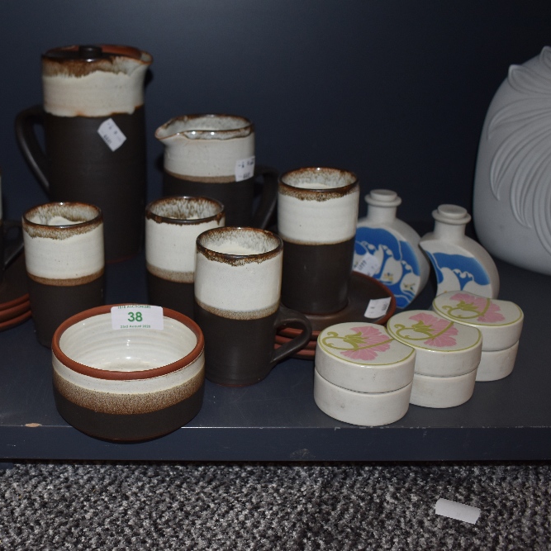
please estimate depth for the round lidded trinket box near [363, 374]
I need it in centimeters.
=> about 93.2 cm
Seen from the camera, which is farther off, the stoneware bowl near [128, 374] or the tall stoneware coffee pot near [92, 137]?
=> the tall stoneware coffee pot
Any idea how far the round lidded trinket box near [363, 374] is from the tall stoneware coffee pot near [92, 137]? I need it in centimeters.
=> about 37.9 cm
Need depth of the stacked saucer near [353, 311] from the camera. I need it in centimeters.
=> about 105.3 cm
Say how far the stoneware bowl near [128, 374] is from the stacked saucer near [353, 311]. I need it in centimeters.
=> about 25.7 cm
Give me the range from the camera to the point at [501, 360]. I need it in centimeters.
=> about 100.4 cm
